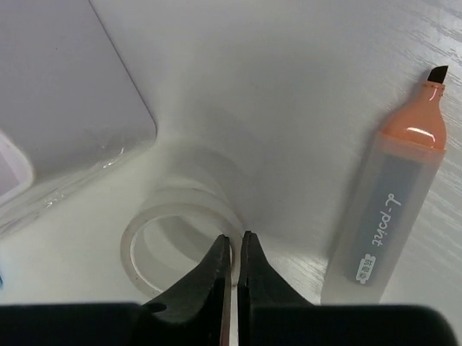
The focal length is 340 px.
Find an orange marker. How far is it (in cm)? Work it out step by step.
Location: (406, 156)
Endpoints: (363, 176), (423, 199)
Apparent size = sqrt((423 - 363)^2 + (199 - 176)^2) = 64 px
Real size ≈ 2.3 cm
Depth = focal length * real size / apparent size = 340 * 2.3 / 64 = 12.2 cm
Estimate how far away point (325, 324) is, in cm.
3.3
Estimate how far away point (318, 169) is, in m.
0.141
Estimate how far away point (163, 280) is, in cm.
17.1
